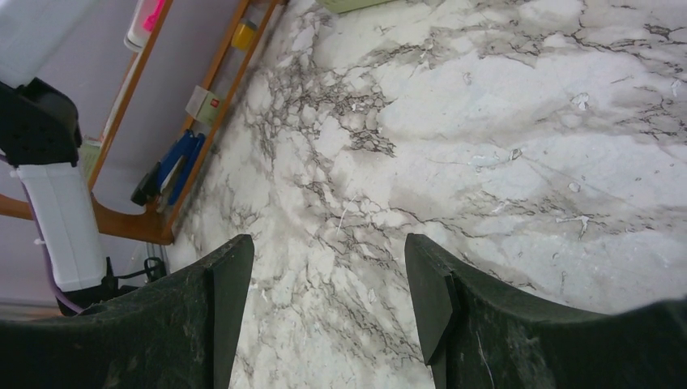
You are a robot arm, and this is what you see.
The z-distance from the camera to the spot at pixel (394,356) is 24.3 cm.
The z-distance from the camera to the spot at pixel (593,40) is 20.8 cm.
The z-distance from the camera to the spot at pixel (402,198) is 28.1 cm.
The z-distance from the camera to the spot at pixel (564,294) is 18.1 cm.
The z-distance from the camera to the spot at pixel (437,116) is 27.8 cm.
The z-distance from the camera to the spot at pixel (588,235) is 18.1 cm.
